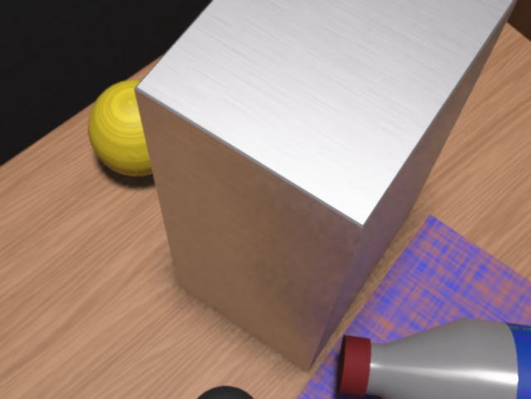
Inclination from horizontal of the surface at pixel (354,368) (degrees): 18
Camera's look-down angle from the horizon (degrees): 65
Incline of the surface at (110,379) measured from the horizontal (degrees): 0
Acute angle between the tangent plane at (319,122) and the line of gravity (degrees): 90
